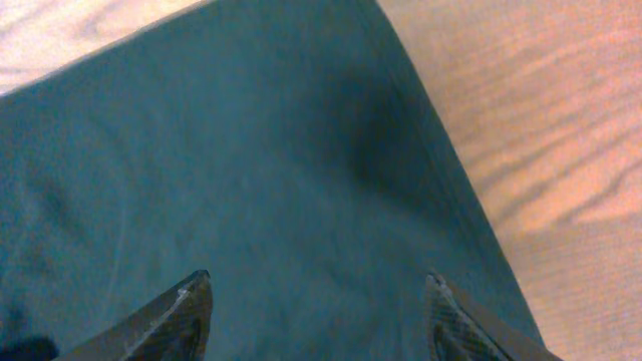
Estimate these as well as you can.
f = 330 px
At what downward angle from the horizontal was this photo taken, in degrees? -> 76
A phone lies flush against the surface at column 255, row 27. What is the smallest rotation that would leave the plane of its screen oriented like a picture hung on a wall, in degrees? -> 86
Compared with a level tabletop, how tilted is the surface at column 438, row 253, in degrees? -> 0
